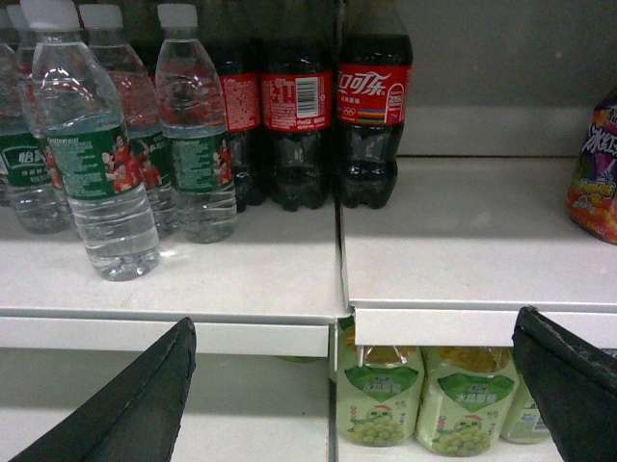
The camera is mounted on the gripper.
Which one is closer to the lens, the colourful packet at (x=597, y=173) or point (x=602, y=419), in this image?
A: point (x=602, y=419)
B: the colourful packet at (x=597, y=173)
Answer:
A
Who is nearer to the camera, point (x=412, y=289) or point (x=59, y=431)?
A: point (x=59, y=431)
B: point (x=412, y=289)
Answer:
A
Camera-wise, point (x=105, y=401) or point (x=332, y=295), which is closer?
A: point (x=332, y=295)
B: point (x=105, y=401)
Answer:
B
Point (x=189, y=369) — depth?
A: 17.9cm
B: 61.7cm
C: 33.2cm
D: 9.6cm
Answer:
D
Point (x=485, y=354) closer than 50cm to the lens?
A: Yes
B: No
Answer:
A
Based on this photo, what's the distance between point (x=332, y=295) and the colourful packet at (x=597, y=173)?
A: 9.9cm
B: 14.4cm
C: 29.9cm
D: 20.7cm
Answer:
C
